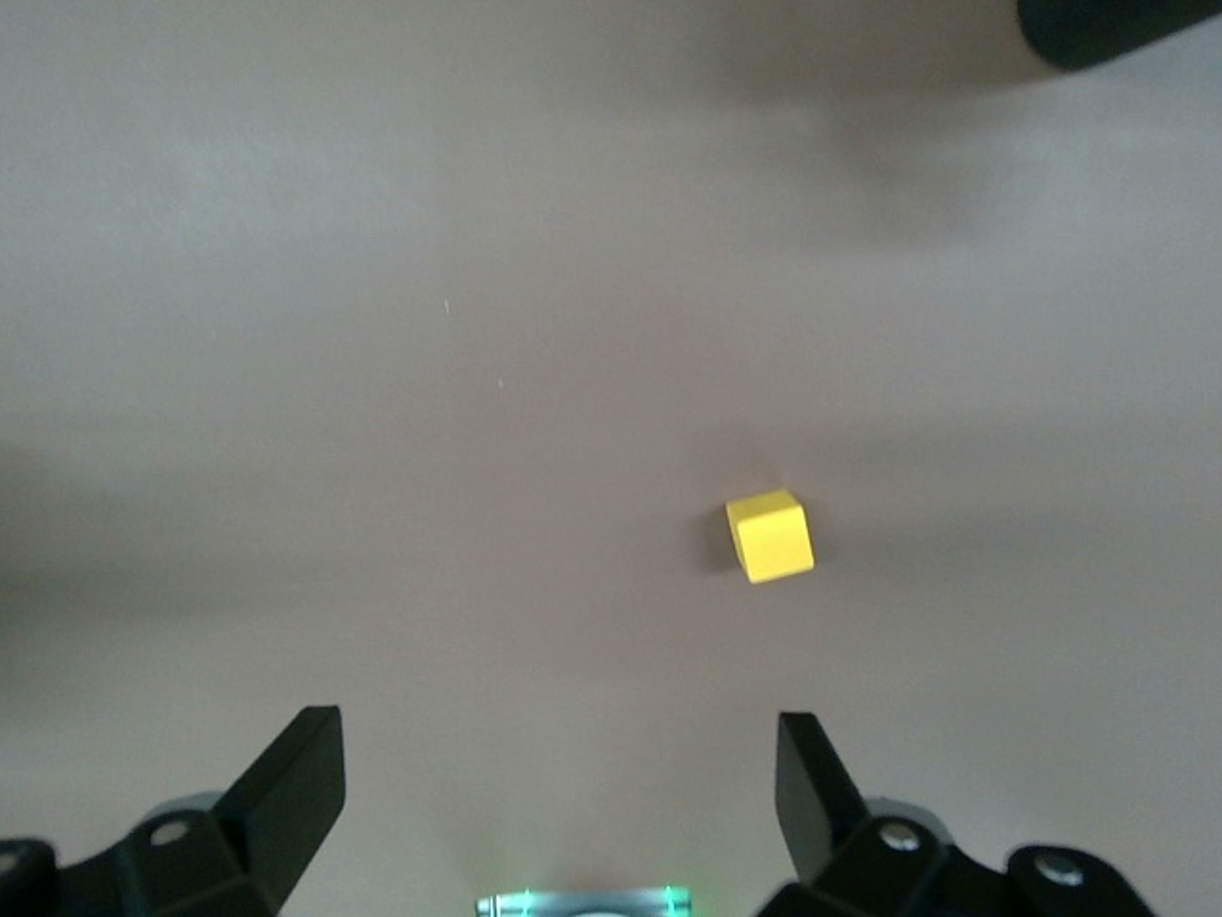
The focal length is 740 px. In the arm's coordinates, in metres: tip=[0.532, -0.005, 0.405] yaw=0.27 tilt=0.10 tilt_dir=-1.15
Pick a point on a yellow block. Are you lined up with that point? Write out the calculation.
Yellow block: at (770, 533)
Where the gripper would land: (587, 426)
Gap right in the picture ≈ 0.131 m
Gap up in the picture ≈ -0.073 m
Picture right, in the arm's axes = (cos(yaw), sin(yaw)) = (cos(0.27), sin(0.27)) = (0.964, 0.267)
Picture up, in the arm's axes = (-sin(yaw), cos(yaw)) = (-0.267, 0.964)
Move = gap right · picture right + gap up · picture up = 0.131 · (0.964, 0.267) + (-0.073) · (-0.267, 0.964) = (0.146, -0.035) m
Goal = tip + move = (0.532, -0.005) + (0.146, -0.035) = (0.678, -0.040) m
Distance to move = √(0.146² + (-0.035)²) = 0.150 m
Lined up (within 0.02 m)? 0.150 ≥ 0.02, so no
